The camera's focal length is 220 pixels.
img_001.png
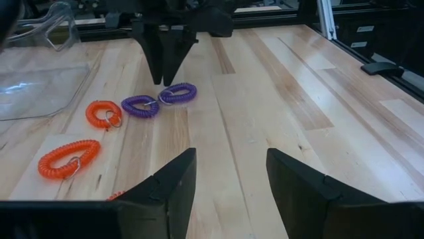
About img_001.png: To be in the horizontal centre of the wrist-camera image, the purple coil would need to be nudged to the right.
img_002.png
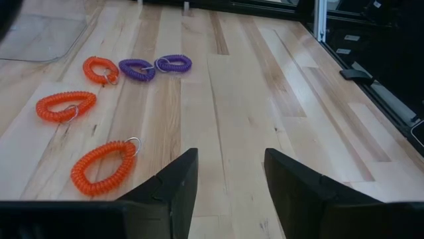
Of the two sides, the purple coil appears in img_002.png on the left.
